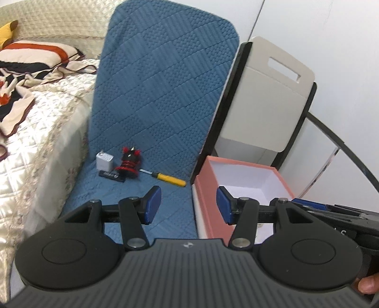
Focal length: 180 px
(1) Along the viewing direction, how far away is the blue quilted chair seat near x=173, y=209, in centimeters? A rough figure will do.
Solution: 50 cm
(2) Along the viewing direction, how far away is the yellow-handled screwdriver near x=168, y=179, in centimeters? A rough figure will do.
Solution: 58 cm
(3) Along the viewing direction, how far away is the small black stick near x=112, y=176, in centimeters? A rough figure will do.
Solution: 51 cm
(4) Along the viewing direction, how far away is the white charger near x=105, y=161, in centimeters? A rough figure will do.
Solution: 50 cm
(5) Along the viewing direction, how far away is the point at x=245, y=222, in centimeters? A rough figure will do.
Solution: 8 cm
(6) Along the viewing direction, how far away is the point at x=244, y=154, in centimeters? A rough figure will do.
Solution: 110 cm
